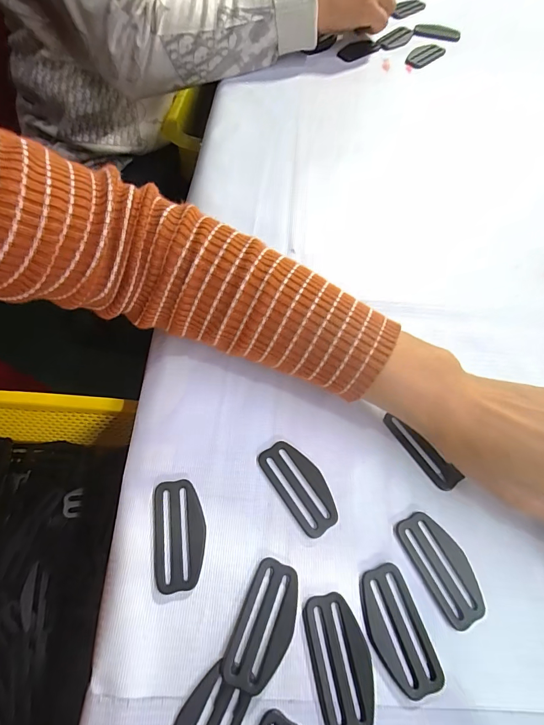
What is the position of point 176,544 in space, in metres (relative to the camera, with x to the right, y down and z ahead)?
(-0.056, 0.107, 0.217)

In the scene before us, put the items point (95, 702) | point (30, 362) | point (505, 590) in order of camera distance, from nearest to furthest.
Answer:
point (95, 702), point (505, 590), point (30, 362)

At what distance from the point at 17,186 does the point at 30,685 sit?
0.364 m

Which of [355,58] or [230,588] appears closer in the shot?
[230,588]

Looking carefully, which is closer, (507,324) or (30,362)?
(507,324)

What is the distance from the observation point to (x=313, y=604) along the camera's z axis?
0.203m

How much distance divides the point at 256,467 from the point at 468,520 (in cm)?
13.2

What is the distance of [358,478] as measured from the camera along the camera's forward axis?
0.777 ft

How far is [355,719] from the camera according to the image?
182 mm

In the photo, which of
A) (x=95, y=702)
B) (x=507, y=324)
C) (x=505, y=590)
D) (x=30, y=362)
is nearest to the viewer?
(x=95, y=702)

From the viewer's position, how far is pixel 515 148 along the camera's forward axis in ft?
1.837

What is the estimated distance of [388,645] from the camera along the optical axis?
197mm

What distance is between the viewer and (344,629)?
20.0 centimetres

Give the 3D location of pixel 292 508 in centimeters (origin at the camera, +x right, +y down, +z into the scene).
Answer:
(1.3, 9.0, 22.7)

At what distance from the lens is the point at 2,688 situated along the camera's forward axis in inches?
11.46

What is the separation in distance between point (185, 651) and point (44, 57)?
673 mm

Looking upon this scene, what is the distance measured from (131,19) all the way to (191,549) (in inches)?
19.91

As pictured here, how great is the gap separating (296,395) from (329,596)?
0.394ft

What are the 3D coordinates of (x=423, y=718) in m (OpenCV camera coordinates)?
(0.076, 0.178, 0.185)

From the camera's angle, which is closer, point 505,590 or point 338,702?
point 338,702

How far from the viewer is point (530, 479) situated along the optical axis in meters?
0.183

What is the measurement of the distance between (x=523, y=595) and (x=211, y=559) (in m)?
0.179

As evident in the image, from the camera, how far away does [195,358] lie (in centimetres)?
26.9
